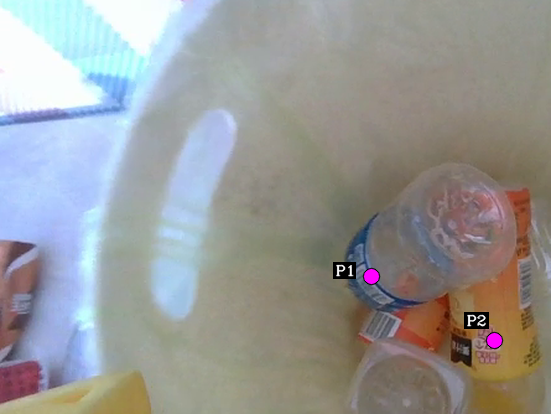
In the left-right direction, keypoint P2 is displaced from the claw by 9.5 cm right.
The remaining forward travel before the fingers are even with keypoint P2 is 17.7 cm.
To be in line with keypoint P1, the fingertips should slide 1.4 cm right.
